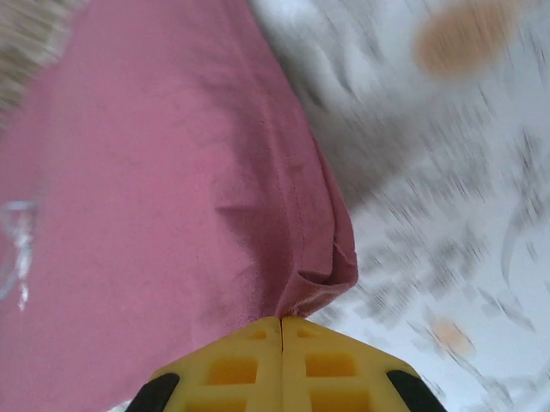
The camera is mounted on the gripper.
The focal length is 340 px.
distance camera the point at [309, 361]
Give it in cm. Return JSON. Answer: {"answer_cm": 7.1}
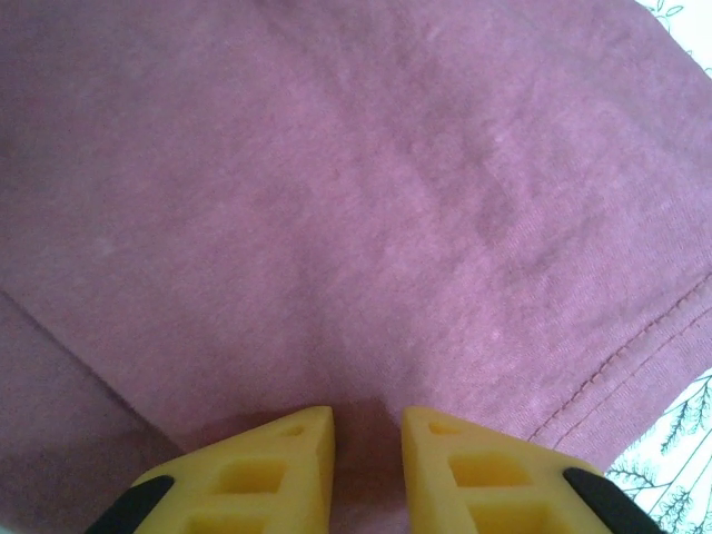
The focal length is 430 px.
distance camera the point at [522, 376]
Give it in cm. Return JSON. Answer: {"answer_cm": 10.8}
